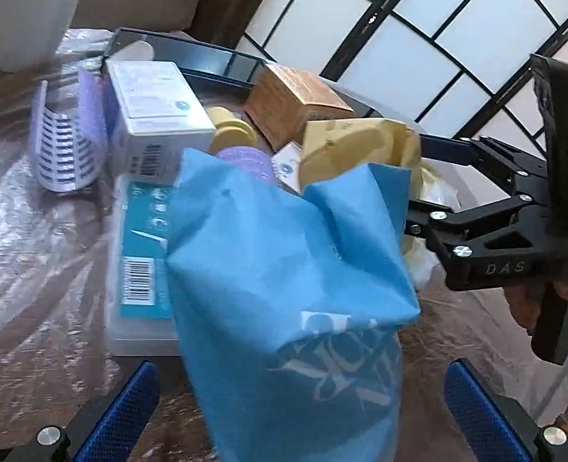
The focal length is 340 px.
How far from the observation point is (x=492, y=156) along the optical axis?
195mm

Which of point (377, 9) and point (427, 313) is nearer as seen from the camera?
point (427, 313)

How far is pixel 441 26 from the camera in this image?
1129 millimetres

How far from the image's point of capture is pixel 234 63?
0.29 meters

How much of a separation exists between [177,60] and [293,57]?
1424 mm

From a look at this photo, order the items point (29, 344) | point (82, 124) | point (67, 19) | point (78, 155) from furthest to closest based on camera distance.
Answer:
point (67, 19) → point (78, 155) → point (82, 124) → point (29, 344)

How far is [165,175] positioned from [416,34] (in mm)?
1422

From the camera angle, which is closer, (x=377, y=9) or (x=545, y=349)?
(x=545, y=349)

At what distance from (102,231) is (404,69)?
1.48 metres

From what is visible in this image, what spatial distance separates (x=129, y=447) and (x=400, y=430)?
139 millimetres

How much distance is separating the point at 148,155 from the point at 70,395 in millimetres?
110

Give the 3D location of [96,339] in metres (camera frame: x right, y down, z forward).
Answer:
(-0.075, 0.041, 0.117)

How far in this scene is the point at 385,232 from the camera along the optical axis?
98 millimetres

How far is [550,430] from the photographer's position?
54 mm

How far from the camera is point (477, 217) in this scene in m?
0.14

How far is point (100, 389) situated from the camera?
0.11m

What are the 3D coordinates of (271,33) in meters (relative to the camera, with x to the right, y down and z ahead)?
(-0.074, -1.012, 1.548)

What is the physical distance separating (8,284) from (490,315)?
34.8cm

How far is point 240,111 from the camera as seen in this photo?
270 mm

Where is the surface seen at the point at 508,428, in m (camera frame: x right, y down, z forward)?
(0.057, 0.048, 0.062)

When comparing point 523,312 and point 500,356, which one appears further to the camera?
point 500,356

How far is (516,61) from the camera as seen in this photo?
1.14 meters

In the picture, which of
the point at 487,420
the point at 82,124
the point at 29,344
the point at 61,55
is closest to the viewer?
the point at 487,420
